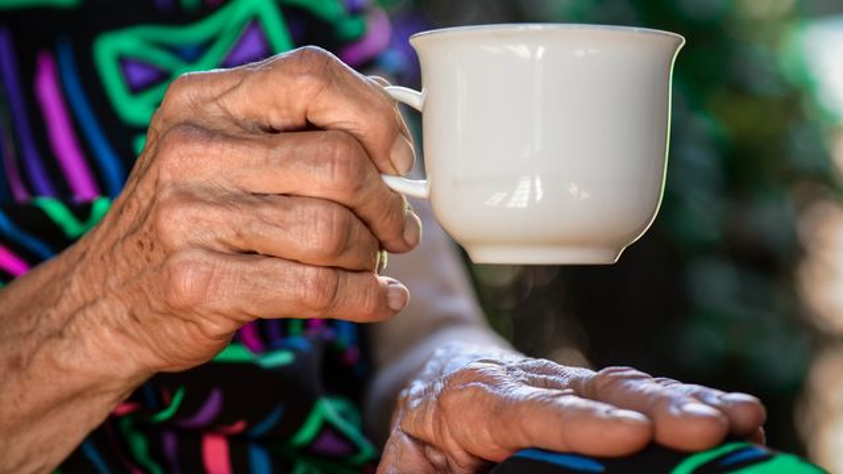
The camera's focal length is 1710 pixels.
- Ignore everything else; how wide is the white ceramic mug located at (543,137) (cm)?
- 9.3 cm
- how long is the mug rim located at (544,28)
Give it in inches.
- 3.3 in
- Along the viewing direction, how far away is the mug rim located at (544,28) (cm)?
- 53.3 cm
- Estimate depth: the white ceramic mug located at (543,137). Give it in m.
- 0.543 m
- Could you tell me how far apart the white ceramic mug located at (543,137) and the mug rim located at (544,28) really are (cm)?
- 3.5 cm
